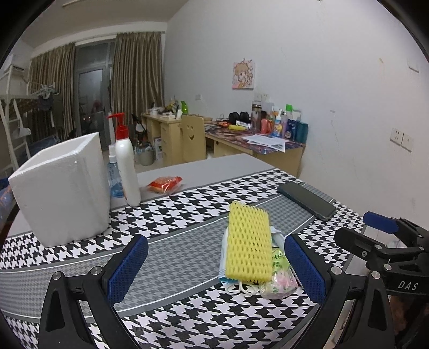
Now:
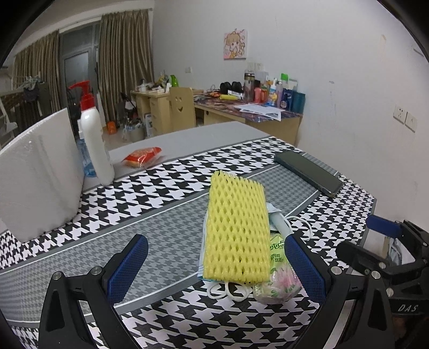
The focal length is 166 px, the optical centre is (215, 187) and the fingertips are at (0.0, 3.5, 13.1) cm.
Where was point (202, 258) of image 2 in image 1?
[223, 264]
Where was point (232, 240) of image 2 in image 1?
[245, 250]
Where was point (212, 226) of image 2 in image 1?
[231, 240]
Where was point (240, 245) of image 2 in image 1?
[251, 254]
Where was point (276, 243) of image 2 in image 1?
[277, 255]
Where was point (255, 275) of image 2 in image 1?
[261, 275]
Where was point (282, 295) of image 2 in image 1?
[281, 291]
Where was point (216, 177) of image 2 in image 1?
[233, 206]
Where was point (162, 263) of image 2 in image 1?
[189, 270]
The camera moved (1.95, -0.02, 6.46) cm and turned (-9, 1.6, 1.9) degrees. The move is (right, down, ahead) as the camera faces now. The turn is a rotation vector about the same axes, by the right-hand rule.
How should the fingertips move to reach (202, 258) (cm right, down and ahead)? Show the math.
Match in image 1: (223, 264)
Lens distortion: too large to triangulate
Depth by eye ≈ 15.4 cm
Right of the camera ≈ -1.4 cm
Down from the camera ≈ 7.1 cm
Offset = (right, down, depth) - fingertips = (-1.4, 7.1, 15.4) - (0.0, 3.5, 13.1) = (-1.4, 3.6, 2.3) cm
If I closed now, would that point be between the fingertips? no
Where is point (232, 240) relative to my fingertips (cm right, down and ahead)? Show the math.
Match in image 1: (245, 250)
Lens distortion: too large to triangulate
Depth by eye ≈ 13.8 cm
Right of the camera ≈ 1.4 cm
Down from the camera ≈ 4.6 cm
Offset = (right, down, depth) - fingertips = (1.4, 4.6, 13.8) - (0.0, 3.5, 13.1) = (1.4, 1.1, 0.7) cm
If I closed now, would that point be between the fingertips? maybe
